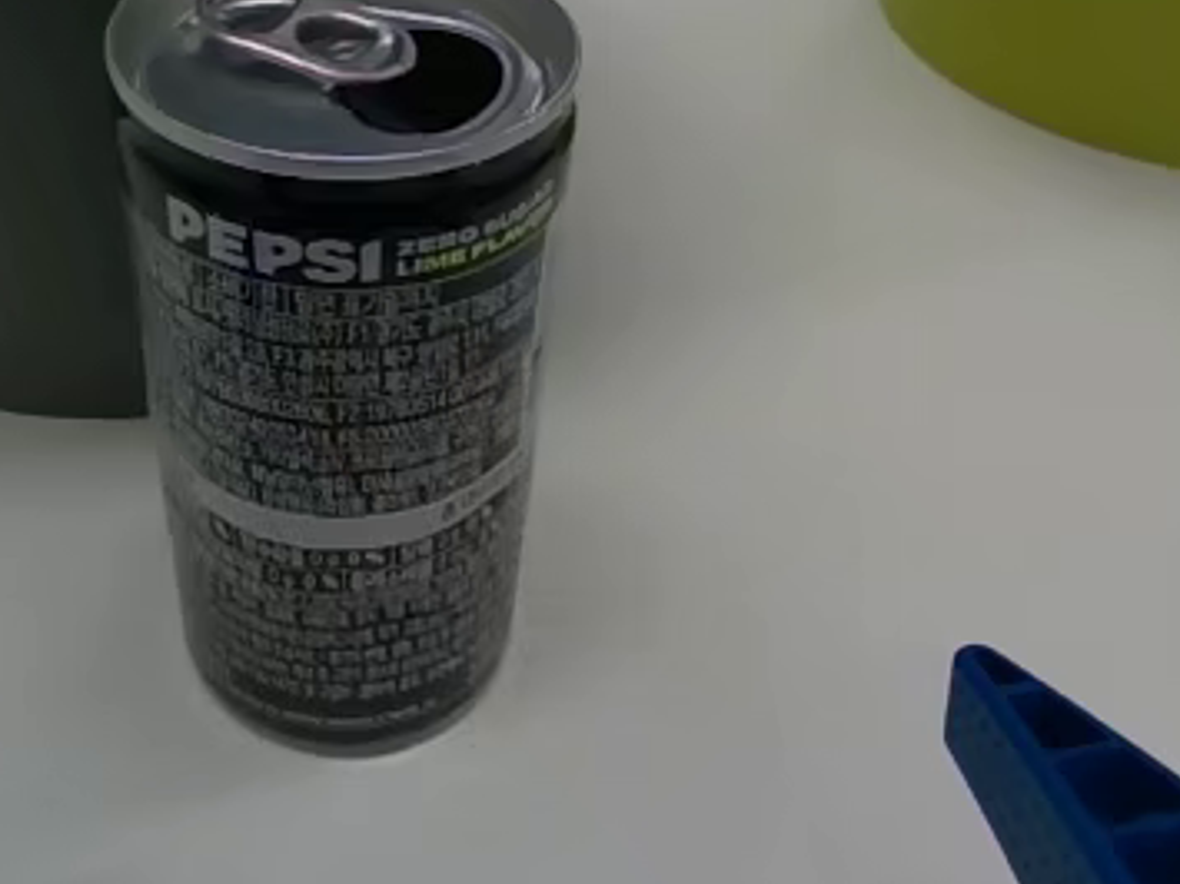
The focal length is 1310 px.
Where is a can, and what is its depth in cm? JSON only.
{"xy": [340, 214], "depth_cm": 13.0}
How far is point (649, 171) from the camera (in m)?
0.31
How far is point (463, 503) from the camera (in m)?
0.16
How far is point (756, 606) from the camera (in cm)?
21.6
